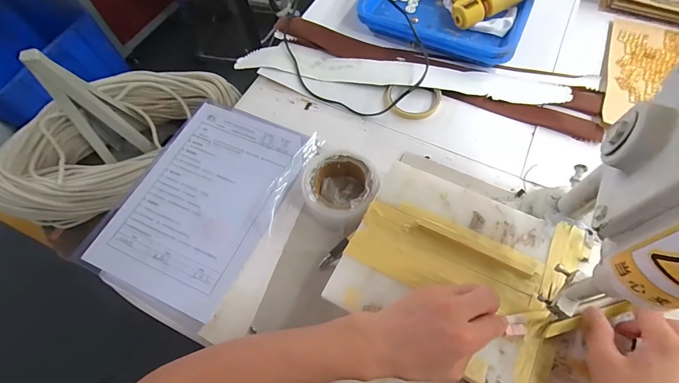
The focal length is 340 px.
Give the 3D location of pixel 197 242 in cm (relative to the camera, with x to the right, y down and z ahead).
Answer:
(-19.5, 7.0, 47.3)

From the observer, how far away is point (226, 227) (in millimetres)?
474

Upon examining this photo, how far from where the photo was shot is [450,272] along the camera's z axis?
38.0cm

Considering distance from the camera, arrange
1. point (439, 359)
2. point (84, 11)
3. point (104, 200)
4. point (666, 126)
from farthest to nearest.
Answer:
point (84, 11) → point (104, 200) → point (439, 359) → point (666, 126)

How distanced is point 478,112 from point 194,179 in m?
0.454

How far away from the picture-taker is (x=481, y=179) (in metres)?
0.502

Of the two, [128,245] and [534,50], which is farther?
[534,50]

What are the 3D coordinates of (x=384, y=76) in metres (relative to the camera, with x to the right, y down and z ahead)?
(0.077, -0.194, 0.581)

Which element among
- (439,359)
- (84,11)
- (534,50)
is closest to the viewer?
(439,359)

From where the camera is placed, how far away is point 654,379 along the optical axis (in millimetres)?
264

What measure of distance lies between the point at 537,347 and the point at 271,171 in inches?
15.36

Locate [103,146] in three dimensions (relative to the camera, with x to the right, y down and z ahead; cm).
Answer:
(-56.4, -10.8, 81.8)

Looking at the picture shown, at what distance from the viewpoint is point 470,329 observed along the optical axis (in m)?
0.284

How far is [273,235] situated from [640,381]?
0.391m

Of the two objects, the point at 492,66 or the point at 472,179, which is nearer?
the point at 472,179

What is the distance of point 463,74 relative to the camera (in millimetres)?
570

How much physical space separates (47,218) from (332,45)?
742 millimetres

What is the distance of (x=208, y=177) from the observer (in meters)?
0.511

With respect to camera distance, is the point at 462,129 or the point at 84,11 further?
the point at 84,11

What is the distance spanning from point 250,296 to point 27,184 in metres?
0.604

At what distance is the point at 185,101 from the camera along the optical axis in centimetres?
82.7

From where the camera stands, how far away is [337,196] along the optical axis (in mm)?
465

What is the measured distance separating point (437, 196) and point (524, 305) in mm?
148
